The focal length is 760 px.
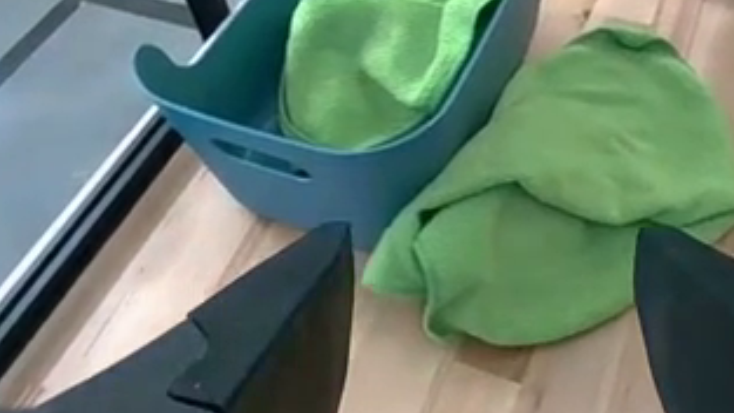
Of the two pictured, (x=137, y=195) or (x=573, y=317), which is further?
(x=137, y=195)

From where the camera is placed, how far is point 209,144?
16.17 inches

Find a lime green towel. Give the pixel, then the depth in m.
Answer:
(559, 193), 0.408 m

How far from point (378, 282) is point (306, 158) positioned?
8.1 centimetres

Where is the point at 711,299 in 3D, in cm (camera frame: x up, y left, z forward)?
(-1.0, -3.8, 8.1)

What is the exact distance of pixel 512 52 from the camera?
18.44 inches

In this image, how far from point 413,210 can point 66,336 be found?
224mm

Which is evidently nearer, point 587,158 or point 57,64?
point 587,158

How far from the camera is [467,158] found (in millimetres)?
406

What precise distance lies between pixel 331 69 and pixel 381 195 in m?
0.130

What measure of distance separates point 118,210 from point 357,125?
0.542 feet

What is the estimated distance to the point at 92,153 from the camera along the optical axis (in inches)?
68.59

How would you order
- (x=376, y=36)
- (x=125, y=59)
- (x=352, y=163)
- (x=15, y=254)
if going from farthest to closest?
(x=125, y=59) → (x=15, y=254) → (x=376, y=36) → (x=352, y=163)

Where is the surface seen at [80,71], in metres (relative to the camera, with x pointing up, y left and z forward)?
(0.337, 0.704, 1.920)

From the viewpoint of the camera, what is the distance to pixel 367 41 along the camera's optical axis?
0.478m

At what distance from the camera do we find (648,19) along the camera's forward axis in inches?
21.09

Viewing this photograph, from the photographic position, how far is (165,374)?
66 mm

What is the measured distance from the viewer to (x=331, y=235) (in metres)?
0.100
